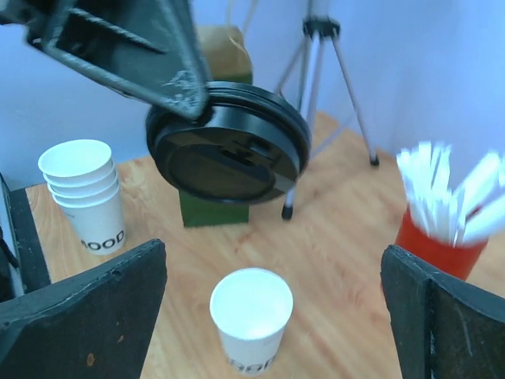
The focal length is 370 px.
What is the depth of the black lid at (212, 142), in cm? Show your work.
Real size ~ 8.3 cm
Opposite edges: (148, 142), (309, 142)
Size in pixels = 309 - 148 = 161 px
Distance = focal length * real size / size in pixels = 370 * 8.3 / 161 = 19.1 cm
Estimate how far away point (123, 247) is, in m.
0.590
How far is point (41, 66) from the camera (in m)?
0.653
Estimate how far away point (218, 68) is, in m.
0.489
